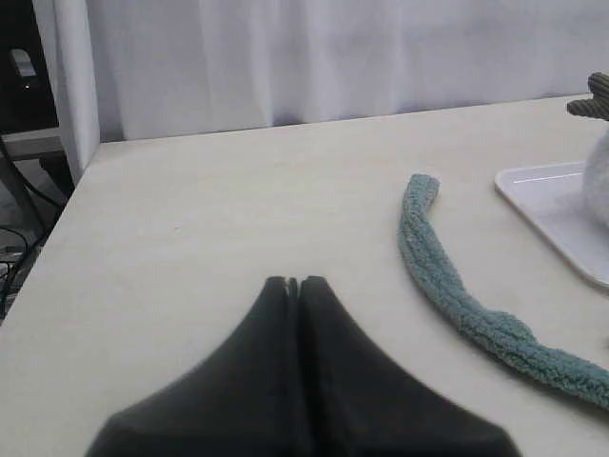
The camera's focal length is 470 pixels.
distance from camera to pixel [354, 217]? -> around 47.7 centimetres
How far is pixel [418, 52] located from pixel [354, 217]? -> around 31.1 centimetres
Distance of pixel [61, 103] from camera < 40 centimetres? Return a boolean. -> false
